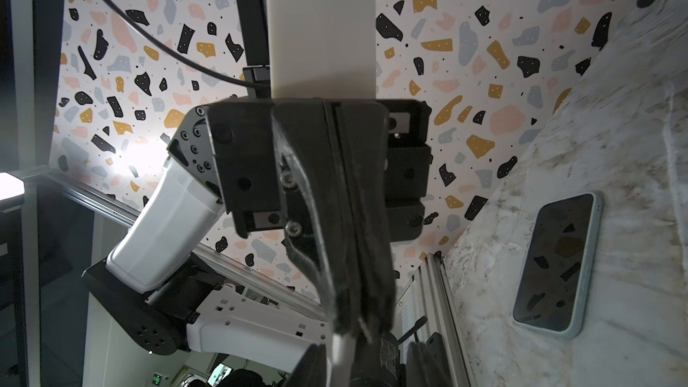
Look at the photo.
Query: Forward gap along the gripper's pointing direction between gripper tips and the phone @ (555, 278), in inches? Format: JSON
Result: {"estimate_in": 6.0}
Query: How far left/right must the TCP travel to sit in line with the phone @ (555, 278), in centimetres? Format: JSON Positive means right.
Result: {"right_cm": 19.7}
